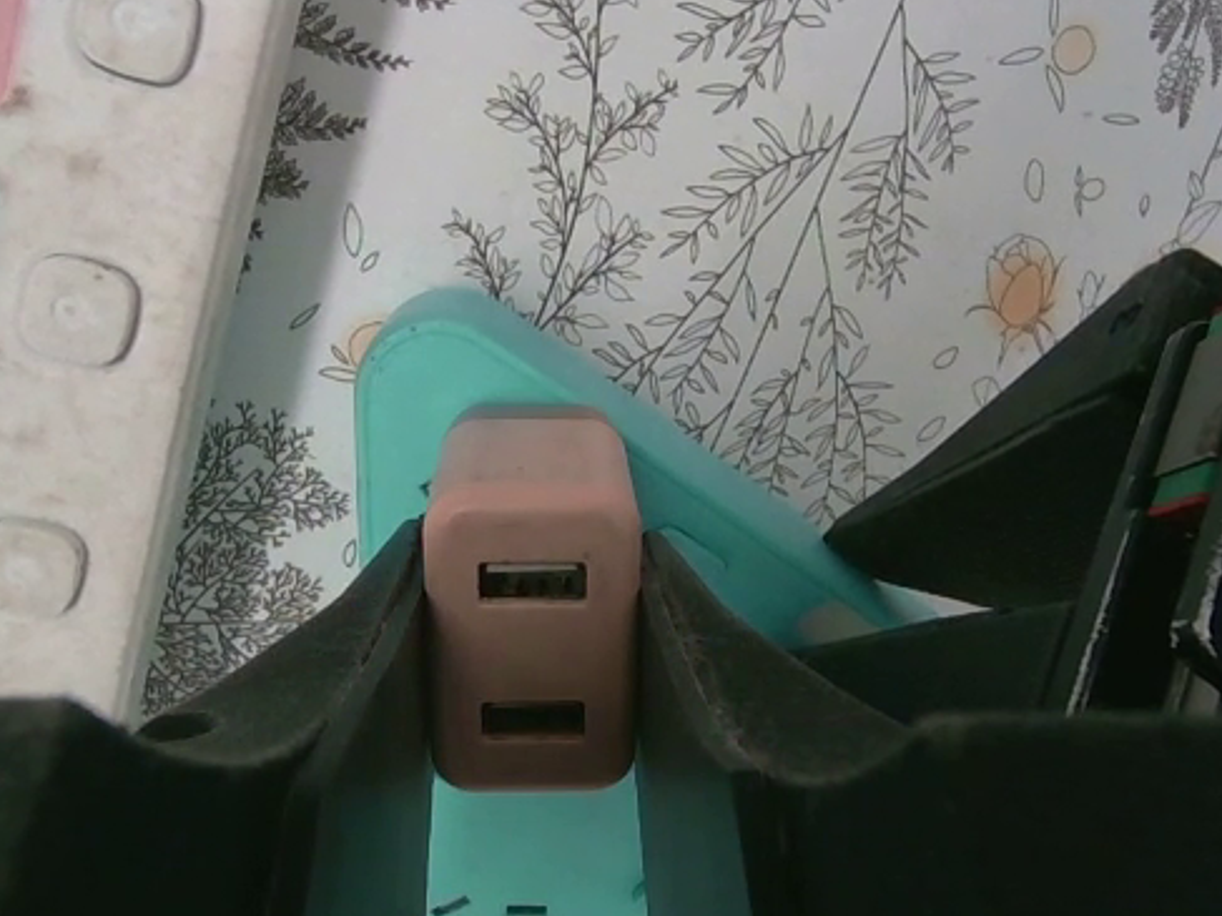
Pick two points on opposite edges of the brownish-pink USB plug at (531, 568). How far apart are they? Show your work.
True size: about 5.1 cm
Endpoints: (531, 412), (531, 791)
Size in the image = 791 - 412 = 379 px
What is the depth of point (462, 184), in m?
0.180
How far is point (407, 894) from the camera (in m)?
0.093
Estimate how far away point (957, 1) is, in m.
0.188
